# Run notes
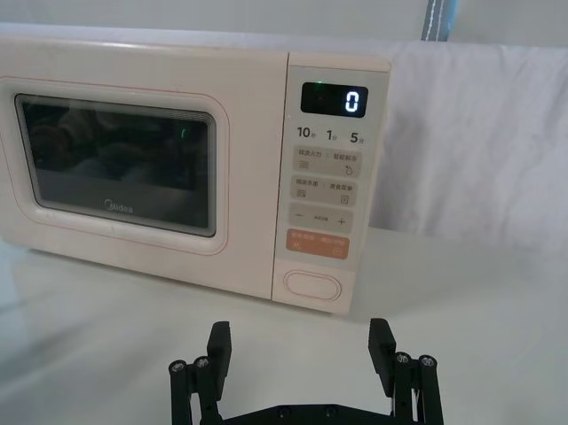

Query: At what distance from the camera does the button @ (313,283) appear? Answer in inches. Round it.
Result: Its depth is about 14 in.
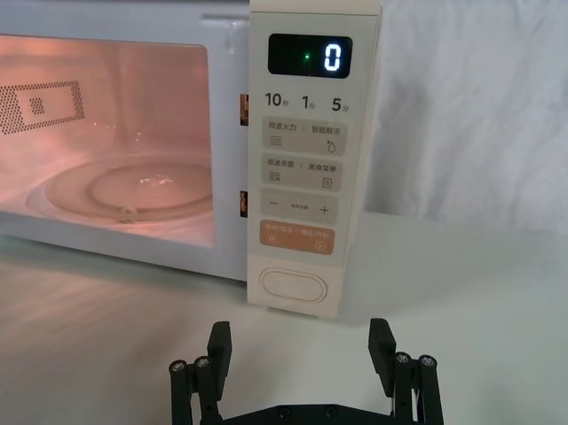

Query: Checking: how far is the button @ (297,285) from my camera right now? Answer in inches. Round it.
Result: Approximately 11 in.
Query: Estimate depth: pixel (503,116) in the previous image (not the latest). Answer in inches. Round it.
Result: Roughly 23 in.
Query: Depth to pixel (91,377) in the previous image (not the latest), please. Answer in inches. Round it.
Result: Maybe 11 in.
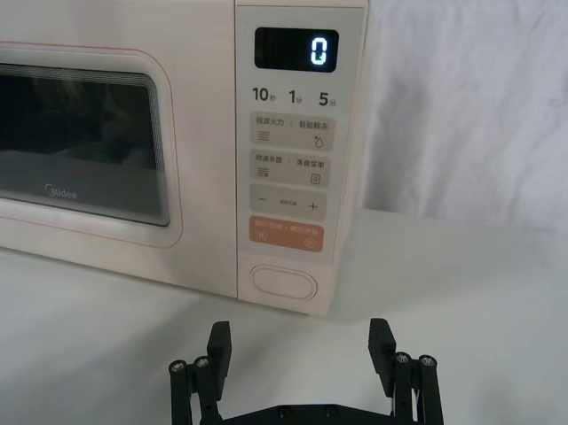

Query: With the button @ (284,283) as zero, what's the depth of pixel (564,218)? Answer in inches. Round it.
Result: 11 in.
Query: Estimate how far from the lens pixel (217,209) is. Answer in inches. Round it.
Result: Roughly 11 in from the viewpoint.
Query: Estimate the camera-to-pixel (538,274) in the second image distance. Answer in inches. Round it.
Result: 16 in.
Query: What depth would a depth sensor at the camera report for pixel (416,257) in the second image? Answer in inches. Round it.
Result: 17 in or so.
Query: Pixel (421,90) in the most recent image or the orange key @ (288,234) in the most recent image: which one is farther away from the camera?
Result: Pixel (421,90) in the most recent image, it's more distant.
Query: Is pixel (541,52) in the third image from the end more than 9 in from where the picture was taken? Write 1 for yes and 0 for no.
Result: 1
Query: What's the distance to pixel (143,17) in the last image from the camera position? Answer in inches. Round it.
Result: The depth is 9 in.
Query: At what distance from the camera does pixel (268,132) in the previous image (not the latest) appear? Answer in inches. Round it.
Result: Estimated at 10 in.
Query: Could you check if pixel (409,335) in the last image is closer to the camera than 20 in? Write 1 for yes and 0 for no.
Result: 1
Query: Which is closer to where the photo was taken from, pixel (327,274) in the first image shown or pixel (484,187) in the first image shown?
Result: It's pixel (327,274) in the first image shown.
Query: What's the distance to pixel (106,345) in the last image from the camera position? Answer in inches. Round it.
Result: Looks like 11 in.
